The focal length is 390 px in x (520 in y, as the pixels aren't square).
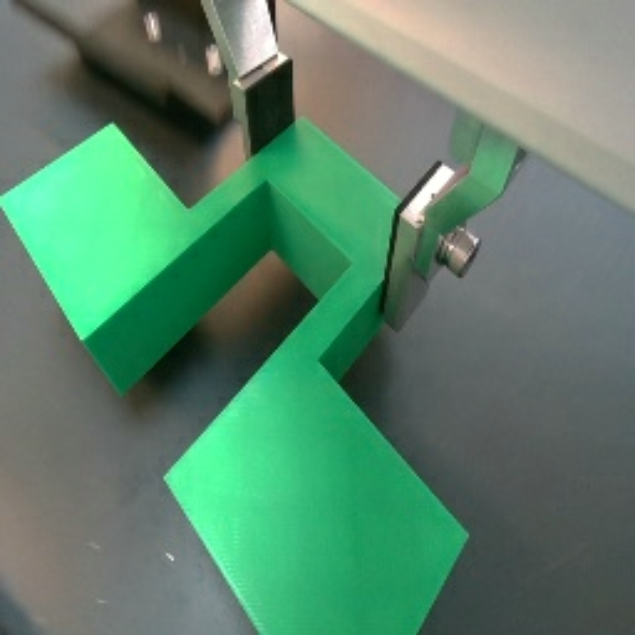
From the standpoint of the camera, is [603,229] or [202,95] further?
[202,95]

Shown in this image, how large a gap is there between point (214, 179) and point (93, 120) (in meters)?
0.09

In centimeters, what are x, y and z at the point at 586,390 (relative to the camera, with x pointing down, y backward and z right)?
(2.2, -15.5, 11.2)

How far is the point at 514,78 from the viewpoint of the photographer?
6.0 centimetres

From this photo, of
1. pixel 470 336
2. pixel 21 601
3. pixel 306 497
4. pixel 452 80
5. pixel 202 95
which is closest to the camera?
pixel 452 80

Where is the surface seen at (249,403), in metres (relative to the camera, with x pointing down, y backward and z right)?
(0.019, -0.115, -0.018)

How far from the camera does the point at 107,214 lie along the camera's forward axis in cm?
14.5

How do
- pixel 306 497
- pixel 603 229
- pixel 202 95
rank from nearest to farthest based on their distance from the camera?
pixel 306 497
pixel 603 229
pixel 202 95

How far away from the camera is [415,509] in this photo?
0.10 m

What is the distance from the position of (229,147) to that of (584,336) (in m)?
0.19

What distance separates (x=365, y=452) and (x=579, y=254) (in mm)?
144

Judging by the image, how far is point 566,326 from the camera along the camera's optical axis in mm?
167

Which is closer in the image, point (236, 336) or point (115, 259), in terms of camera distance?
point (115, 259)

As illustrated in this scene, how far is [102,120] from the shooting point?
22.3cm

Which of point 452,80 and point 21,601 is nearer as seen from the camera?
point 452,80

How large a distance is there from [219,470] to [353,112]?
178 mm

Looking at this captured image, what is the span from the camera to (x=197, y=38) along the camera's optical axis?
24.5cm

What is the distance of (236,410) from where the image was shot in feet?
0.37

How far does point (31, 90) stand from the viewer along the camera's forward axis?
23.5cm

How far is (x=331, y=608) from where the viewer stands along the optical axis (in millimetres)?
95

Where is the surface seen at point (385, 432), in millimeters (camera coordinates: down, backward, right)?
(33, -148, 29)

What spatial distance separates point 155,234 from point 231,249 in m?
0.03

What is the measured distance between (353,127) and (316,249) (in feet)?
0.32
